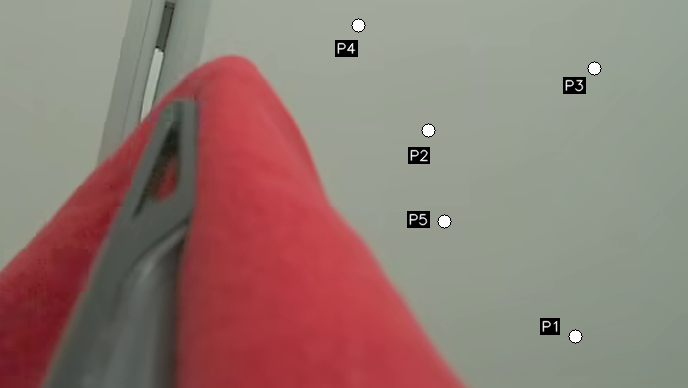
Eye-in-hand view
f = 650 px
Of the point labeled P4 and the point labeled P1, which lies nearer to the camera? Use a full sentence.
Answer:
Comparing the point labeled P4 with the point labeled P1, the nearer to the camera is the point labeled P4.
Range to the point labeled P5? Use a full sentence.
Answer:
The depth of the point labeled P5 is 77.0cm.
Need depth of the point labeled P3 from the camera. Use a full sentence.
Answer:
The depth of the point labeled P3 is 78.9cm.
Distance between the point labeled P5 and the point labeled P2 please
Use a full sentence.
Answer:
A string stretched from the point labeled P5 to the point labeled P2 would measure 10.7cm.
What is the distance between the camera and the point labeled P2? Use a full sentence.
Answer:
The depth of the point labeled P2 is 73.2cm.
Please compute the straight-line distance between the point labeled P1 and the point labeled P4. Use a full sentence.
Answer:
Between the point labeled P1 and the point labeled P4, the distance is 47.4cm.
